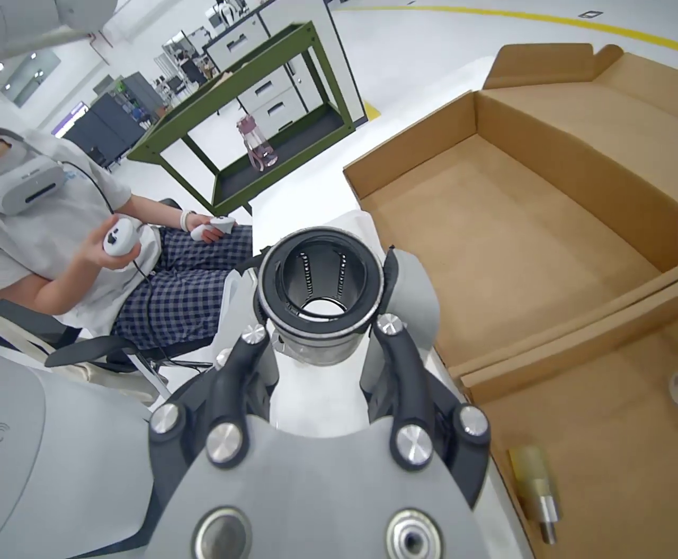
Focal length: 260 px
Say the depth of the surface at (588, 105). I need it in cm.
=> 26.7cm
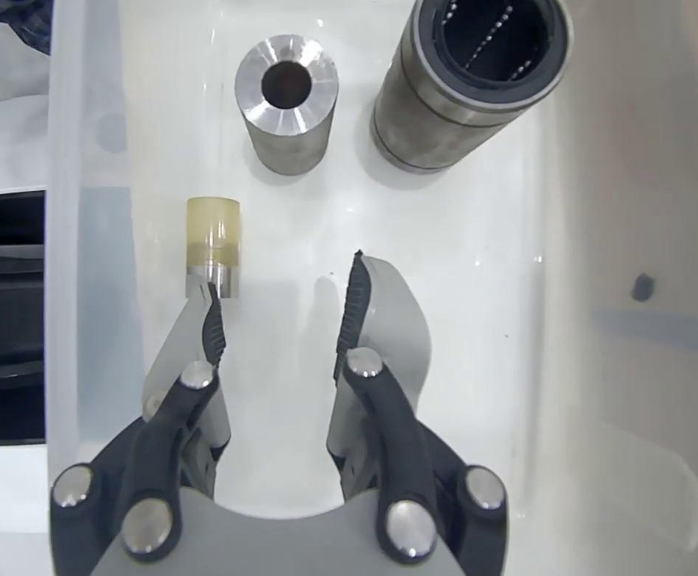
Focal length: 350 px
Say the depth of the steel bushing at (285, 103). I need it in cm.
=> 13.2cm
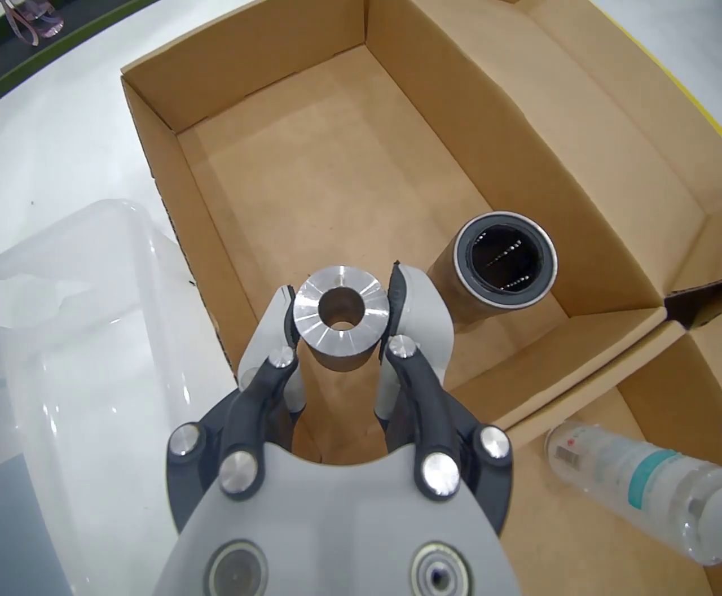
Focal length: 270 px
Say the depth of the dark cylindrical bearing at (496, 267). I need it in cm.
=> 15.8cm
